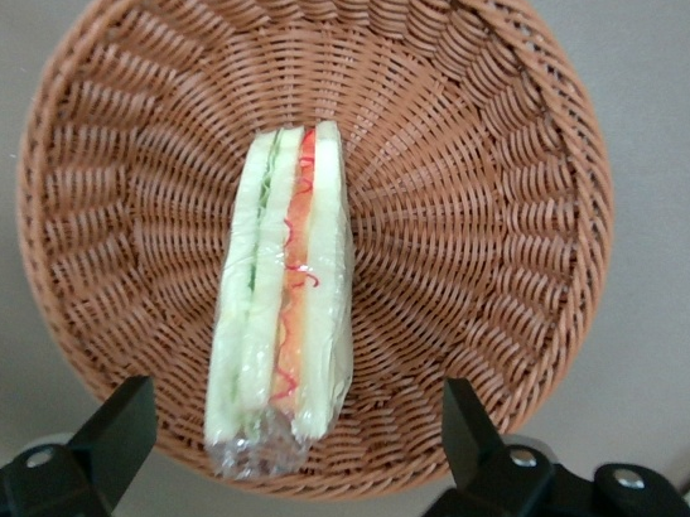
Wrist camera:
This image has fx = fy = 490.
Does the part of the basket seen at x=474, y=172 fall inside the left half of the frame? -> no
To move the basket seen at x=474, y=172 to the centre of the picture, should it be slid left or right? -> left
